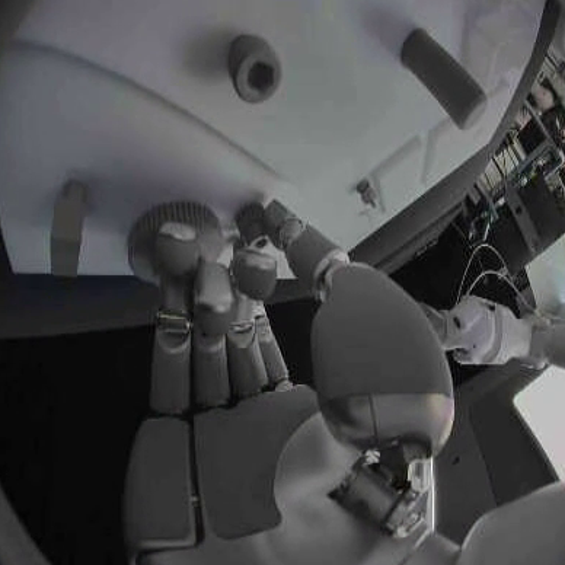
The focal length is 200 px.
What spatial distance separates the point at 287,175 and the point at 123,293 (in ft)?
0.53

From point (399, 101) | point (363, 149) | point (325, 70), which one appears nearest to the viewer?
point (325, 70)

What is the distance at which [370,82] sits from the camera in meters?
0.07

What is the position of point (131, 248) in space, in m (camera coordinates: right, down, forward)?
(-0.083, -0.014, 0.090)

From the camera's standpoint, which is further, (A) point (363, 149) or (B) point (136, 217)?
(A) point (363, 149)

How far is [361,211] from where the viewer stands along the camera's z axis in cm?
21.0

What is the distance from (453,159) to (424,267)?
2445 millimetres

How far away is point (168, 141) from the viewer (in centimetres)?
6.4

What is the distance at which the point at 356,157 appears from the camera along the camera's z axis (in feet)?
0.41

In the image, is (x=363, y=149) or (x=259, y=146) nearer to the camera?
(x=259, y=146)

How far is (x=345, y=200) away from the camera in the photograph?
0.564 feet

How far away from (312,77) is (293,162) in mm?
38

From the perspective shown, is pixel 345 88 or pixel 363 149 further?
pixel 363 149

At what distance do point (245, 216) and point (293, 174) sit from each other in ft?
0.13

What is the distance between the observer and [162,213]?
0.290ft

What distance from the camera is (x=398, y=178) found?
159 millimetres

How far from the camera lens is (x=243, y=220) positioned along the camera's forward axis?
0.12 meters

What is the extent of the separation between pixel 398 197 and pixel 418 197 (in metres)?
0.10

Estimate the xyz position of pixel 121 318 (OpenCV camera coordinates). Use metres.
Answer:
(-0.176, 0.032, 0.173)

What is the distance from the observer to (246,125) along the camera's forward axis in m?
0.06

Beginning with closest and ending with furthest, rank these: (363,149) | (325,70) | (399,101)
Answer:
(325,70) → (399,101) → (363,149)

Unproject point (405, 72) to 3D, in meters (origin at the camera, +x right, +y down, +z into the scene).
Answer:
(0.062, -0.087, 0.065)

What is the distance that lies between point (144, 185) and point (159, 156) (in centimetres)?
1.5
